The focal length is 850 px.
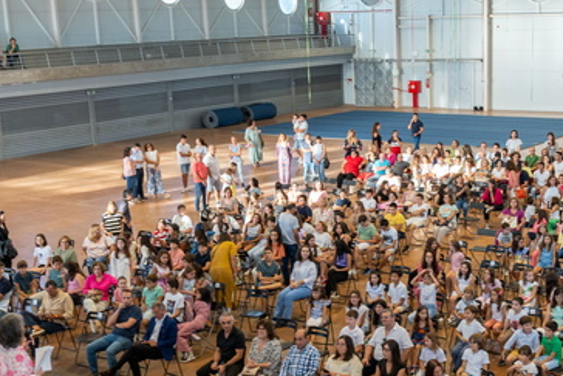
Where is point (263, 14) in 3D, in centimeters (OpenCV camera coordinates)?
(-74, -803, 4104)

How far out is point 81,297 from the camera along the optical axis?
12785mm

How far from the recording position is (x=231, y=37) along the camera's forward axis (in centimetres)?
3916

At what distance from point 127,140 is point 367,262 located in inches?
843

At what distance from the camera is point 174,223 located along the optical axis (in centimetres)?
1582

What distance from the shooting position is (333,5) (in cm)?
4291

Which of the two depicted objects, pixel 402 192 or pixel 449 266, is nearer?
pixel 449 266

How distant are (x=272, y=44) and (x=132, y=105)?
8.13 m

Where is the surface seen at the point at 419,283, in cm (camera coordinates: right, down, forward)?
(194, 134, 1181)

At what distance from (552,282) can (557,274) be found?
90cm

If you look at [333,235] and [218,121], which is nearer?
[333,235]

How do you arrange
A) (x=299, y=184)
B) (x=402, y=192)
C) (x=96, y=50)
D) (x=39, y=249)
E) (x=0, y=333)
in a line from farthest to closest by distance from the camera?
(x=96, y=50) → (x=299, y=184) → (x=402, y=192) → (x=39, y=249) → (x=0, y=333)

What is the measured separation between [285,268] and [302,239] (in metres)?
0.56

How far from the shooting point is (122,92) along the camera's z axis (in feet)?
113

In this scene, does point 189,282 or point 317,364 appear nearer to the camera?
point 317,364

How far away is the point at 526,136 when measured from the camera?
2983 centimetres

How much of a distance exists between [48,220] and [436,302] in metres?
10.7

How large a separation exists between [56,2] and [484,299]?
2526 centimetres

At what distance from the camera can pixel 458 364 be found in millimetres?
9456

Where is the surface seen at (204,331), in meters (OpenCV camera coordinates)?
(-1.09, 2.07, 12.33)

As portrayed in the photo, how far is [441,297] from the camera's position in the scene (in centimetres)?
1231

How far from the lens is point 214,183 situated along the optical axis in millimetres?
20292

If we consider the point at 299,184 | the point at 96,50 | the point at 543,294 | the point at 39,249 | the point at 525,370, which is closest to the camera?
the point at 525,370
